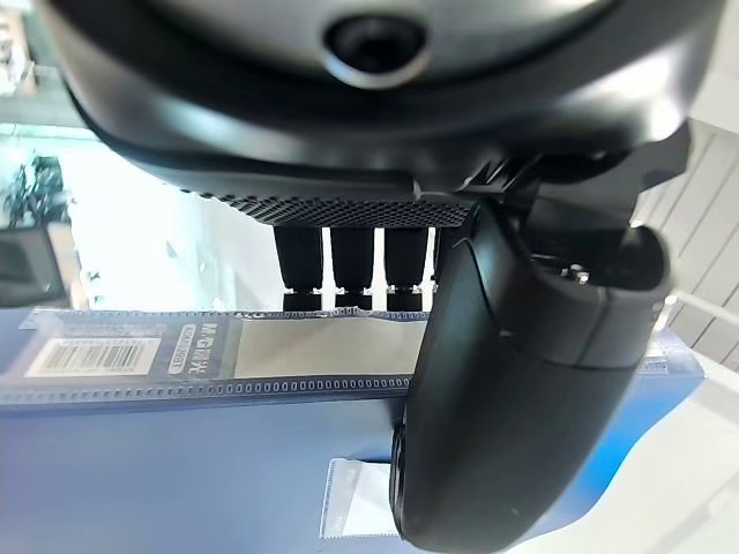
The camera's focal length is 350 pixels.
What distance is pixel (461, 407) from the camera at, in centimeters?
It's about 7 centimeters away.

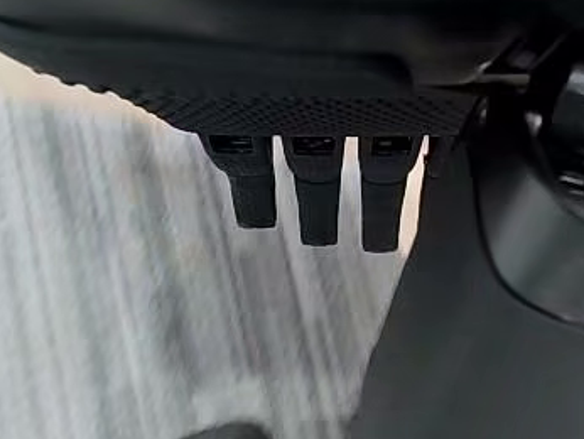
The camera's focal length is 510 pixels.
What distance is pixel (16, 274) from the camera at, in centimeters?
It's about 56 centimeters away.

